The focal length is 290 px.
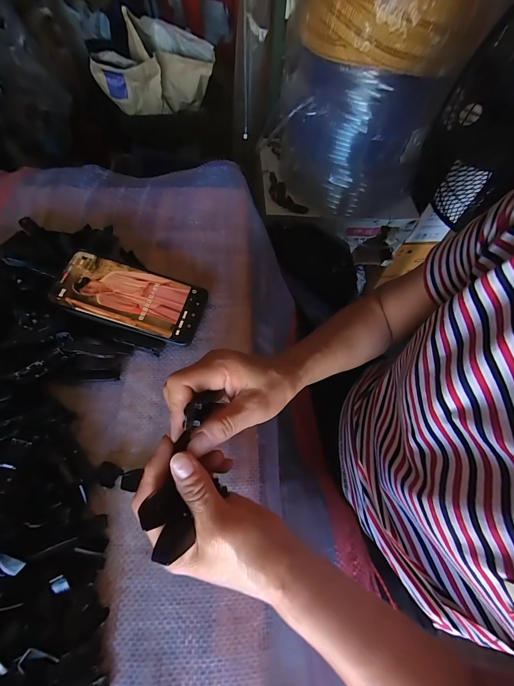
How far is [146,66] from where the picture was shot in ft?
2.477

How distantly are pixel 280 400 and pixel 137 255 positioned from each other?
0.279 meters

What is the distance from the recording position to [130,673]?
21.5cm

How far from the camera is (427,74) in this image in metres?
0.545

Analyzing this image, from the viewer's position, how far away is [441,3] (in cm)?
45.8

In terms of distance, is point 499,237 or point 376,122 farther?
point 376,122

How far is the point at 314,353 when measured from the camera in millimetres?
282

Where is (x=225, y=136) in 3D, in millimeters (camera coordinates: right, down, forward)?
(-126, -816, 1147)

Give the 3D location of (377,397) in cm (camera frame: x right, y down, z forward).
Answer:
(14.6, 6.6, 35.1)

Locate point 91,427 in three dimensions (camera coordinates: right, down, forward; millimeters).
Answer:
(-168, 86, 296)

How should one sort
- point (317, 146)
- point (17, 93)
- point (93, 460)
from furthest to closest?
point (17, 93) > point (317, 146) > point (93, 460)

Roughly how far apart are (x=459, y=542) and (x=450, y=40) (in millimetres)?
743

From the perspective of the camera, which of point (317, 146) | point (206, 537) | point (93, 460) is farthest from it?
point (317, 146)

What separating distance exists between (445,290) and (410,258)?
2.903 ft

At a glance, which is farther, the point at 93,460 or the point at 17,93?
the point at 17,93

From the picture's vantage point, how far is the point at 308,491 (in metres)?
0.347

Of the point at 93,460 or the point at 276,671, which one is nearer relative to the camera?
the point at 276,671

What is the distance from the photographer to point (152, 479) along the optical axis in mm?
191

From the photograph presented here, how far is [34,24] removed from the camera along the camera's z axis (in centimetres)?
82.0

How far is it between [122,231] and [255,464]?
348mm

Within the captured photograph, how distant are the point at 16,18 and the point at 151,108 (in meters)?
0.353

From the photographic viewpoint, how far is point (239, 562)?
0.177 m

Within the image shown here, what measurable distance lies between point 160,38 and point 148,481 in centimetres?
119.4
